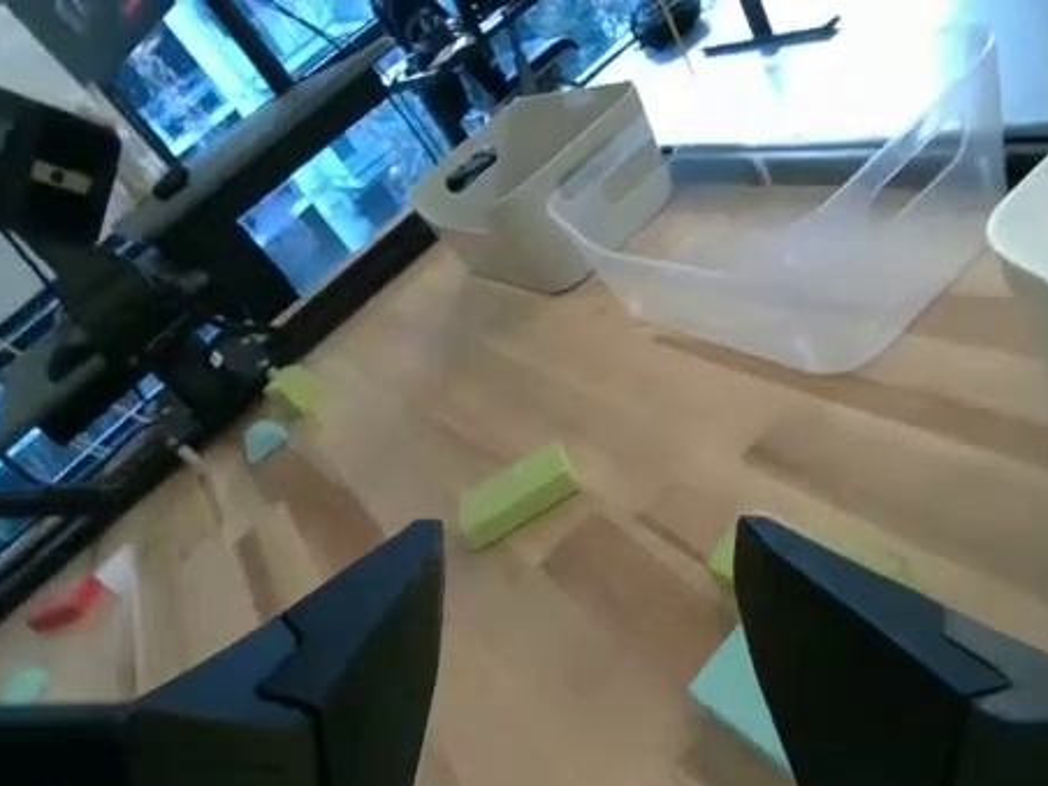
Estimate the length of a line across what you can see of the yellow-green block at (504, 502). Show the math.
Actual span: about 6.3 cm
Edges: (461, 529), (570, 462)
Span in pixels = sqrt((570 - 461)^2 + (529 - 462)^2) = 128 px
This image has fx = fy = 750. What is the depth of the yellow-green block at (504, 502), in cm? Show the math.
Depth = focal length * actual span / span in pixels = 750 * 6.3 / 128 = 36.9 cm
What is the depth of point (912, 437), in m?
0.28
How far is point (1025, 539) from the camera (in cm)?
23.4
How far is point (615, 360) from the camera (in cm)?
43.2
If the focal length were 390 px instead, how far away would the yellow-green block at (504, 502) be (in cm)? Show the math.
Depth = focal length * actual span / span in pixels = 390 * 6.3 / 128 = 19.2 cm
